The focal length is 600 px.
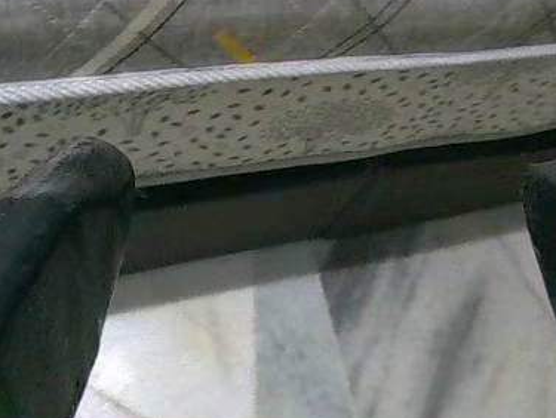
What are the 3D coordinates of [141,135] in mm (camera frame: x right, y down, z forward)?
(-89, -48, 393)

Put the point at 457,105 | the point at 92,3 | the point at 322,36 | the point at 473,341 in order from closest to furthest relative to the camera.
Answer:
the point at 92,3
the point at 322,36
the point at 457,105
the point at 473,341

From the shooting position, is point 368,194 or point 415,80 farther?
point 368,194

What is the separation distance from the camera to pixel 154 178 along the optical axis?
0.465 m

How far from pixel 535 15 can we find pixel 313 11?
0.568 ft

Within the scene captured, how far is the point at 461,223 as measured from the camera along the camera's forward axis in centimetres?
80.2

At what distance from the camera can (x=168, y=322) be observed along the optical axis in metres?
0.648

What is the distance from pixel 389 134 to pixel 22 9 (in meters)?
0.308

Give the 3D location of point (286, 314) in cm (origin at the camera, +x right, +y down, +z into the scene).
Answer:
(1.0, 11.7, 68.9)

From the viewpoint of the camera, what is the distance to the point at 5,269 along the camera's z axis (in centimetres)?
6.2

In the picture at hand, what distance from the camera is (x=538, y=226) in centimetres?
9.8

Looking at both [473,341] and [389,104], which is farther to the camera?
[473,341]

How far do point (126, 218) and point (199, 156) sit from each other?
0.354 meters

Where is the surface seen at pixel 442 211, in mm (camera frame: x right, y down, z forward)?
(207, 2, 762)

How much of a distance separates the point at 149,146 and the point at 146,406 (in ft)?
1.022

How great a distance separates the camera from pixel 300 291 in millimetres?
705

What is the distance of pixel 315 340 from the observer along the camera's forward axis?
0.686m

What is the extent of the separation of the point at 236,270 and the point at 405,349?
0.215 metres

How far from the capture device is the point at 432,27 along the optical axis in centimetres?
38.8

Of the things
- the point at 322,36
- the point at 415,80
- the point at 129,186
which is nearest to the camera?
the point at 129,186

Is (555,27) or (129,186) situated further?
(555,27)

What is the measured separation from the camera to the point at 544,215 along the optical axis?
95mm

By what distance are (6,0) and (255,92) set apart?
6.14 inches
